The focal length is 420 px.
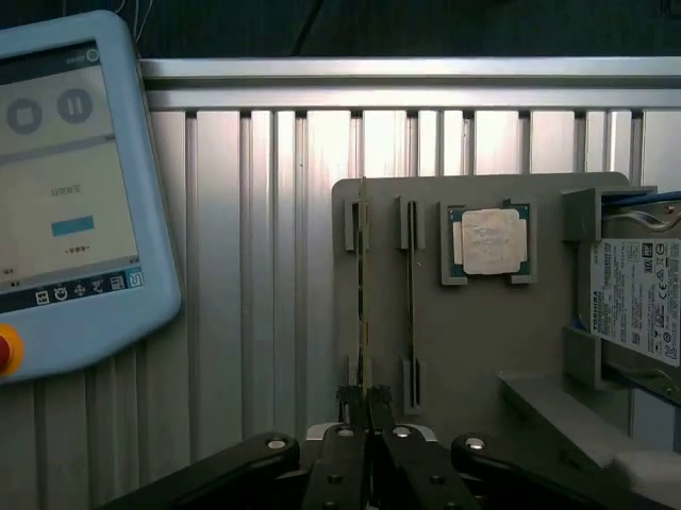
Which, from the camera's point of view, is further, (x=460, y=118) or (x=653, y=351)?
(x=460, y=118)

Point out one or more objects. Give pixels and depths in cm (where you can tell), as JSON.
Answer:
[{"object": "hard drive", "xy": [638, 298], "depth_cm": 22.4}, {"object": "square silver processor", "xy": [490, 241], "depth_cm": 27.9}, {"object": "ram", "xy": [362, 287]}, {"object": "teach pendant", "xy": [65, 190], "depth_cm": 27.5}]

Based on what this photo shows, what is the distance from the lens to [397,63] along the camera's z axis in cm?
29.7

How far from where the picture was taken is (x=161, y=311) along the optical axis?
0.27 m

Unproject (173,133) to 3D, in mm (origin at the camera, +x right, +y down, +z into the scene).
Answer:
(-120, -92, 302)

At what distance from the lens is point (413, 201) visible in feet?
0.89

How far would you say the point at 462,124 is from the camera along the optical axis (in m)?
0.30

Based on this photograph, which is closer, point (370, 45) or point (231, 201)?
point (231, 201)

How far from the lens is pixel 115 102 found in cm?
27.0

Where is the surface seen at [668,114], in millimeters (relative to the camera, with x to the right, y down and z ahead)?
(234, -104, 294)

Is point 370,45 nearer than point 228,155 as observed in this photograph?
No

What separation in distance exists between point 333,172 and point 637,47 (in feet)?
4.01

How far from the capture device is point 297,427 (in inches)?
12.08

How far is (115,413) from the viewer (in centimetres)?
31.1

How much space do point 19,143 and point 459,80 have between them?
0.30 m

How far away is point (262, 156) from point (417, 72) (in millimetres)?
126

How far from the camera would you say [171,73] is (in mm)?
300

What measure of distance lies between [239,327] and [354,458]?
225 mm
